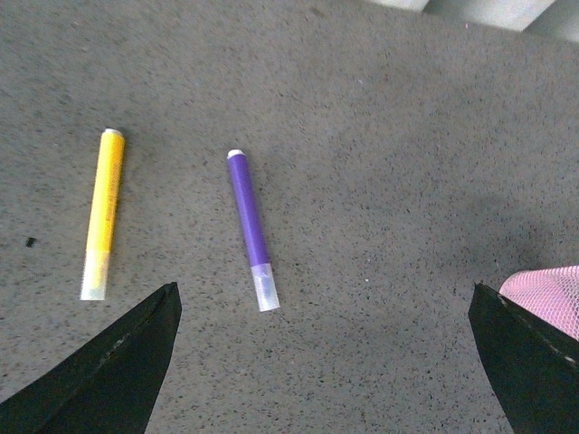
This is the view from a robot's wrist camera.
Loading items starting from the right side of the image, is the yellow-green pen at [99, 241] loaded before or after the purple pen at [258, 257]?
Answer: After.
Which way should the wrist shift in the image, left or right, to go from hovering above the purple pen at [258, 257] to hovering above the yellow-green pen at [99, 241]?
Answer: Left.
